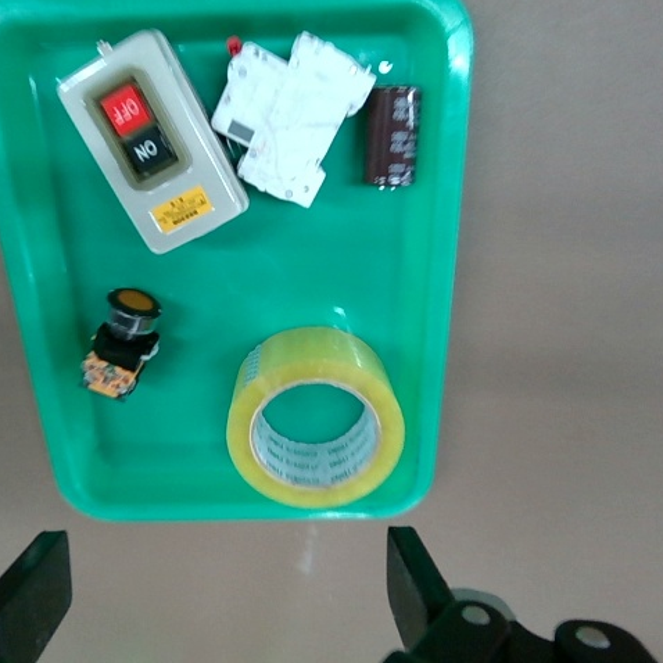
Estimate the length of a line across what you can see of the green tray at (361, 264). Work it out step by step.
Real size ~ 26.3 cm
Edges: (4, 258), (454, 258)
Size in pixels = 454 - 4 = 450 px
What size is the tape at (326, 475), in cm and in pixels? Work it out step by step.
Real size ~ 11.8 cm
Edges: (316, 328), (316, 506)
Size in pixels = 506 - 328 = 178 px
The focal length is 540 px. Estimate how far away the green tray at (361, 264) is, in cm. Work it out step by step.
Distance from the camera = focal length * real size / size in pixels = 540 * 26.3 / 450 = 31.6 cm
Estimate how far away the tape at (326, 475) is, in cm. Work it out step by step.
Distance from the camera = focal length * real size / size in pixels = 540 * 11.8 / 178 = 35.8 cm
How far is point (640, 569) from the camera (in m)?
0.435
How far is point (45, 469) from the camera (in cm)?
41.0
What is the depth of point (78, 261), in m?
0.341
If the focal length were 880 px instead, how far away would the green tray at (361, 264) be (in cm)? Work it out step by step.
Distance from the camera = focal length * real size / size in pixels = 880 * 26.3 / 450 = 51.4 cm
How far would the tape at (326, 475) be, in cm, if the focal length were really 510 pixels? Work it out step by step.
Distance from the camera = focal length * real size / size in pixels = 510 * 11.8 / 178 = 33.8 cm
